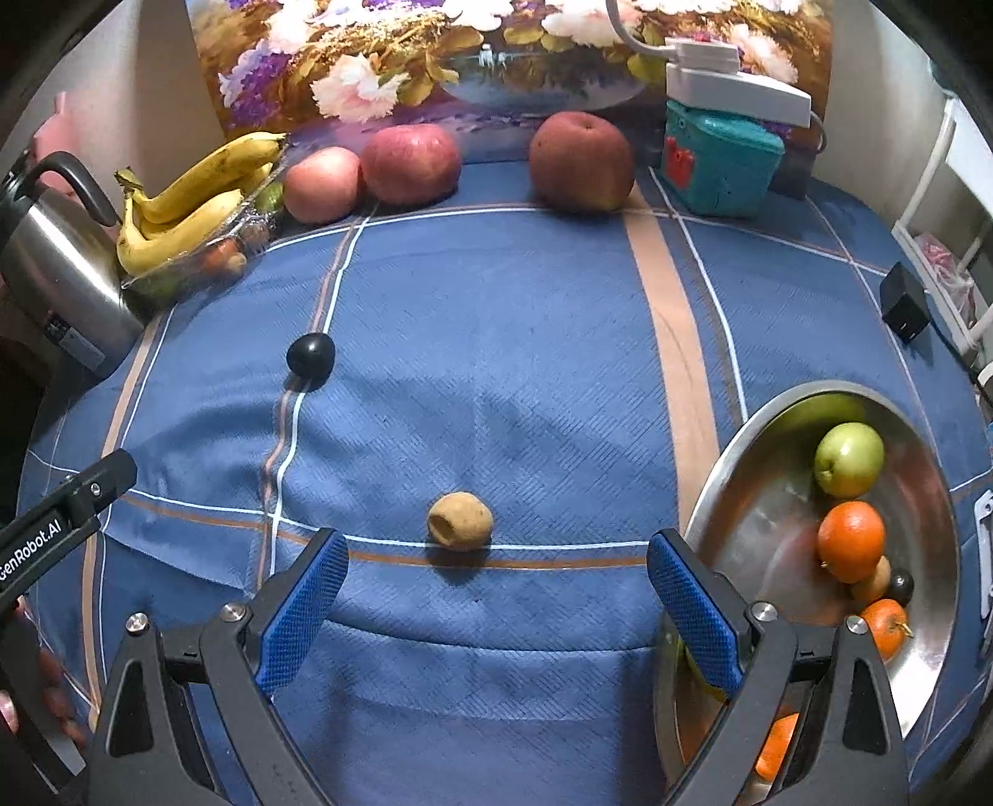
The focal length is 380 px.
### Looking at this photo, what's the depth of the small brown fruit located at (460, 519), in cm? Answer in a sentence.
The range from the camera to the small brown fruit located at (460, 519) is 14.3 cm.

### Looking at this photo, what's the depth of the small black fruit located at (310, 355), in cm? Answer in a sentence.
The range from the camera to the small black fruit located at (310, 355) is 18.8 cm.

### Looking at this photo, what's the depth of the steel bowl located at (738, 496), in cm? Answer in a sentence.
The range from the camera to the steel bowl located at (738, 496) is 14.2 cm.

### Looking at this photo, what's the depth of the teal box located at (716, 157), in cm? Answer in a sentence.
The range from the camera to the teal box located at (716, 157) is 18.4 cm.

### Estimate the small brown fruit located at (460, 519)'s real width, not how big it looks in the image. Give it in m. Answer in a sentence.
The width of the small brown fruit located at (460, 519) is 0.027 m.

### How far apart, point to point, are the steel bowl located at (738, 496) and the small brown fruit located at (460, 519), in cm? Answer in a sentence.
The actual distance between the steel bowl located at (738, 496) and the small brown fruit located at (460, 519) is close to 12.1 cm.

